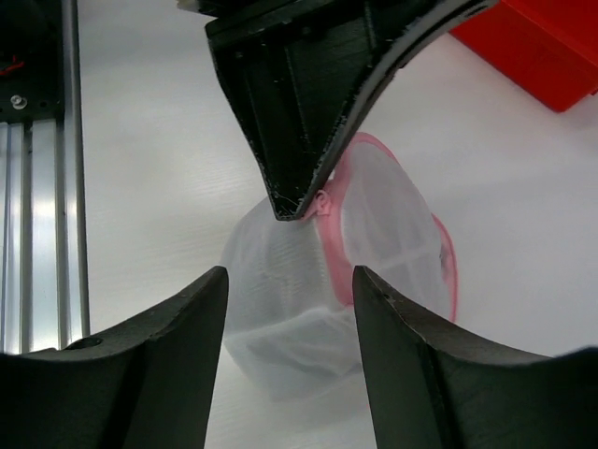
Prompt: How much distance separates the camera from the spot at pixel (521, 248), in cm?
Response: 35.0

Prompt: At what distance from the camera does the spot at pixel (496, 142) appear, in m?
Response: 0.387

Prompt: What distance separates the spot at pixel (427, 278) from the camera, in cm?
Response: 21.3

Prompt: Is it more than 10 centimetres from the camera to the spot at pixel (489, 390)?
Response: no

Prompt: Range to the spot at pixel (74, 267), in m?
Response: 0.317

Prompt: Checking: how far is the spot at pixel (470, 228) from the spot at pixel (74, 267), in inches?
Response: 14.4

